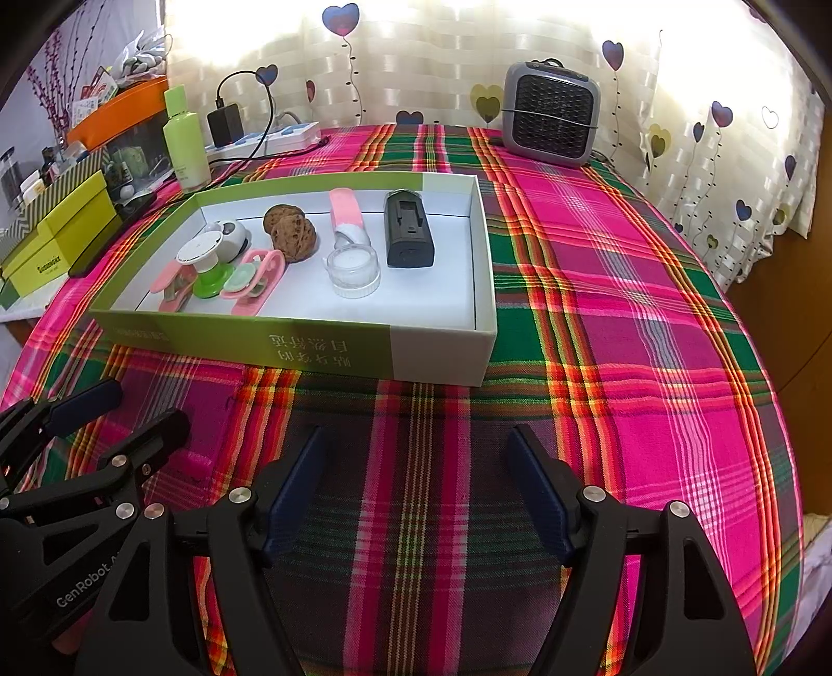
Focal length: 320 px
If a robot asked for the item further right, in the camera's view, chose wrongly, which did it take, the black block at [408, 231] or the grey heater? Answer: The black block.
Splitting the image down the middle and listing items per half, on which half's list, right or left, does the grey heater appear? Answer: Right.
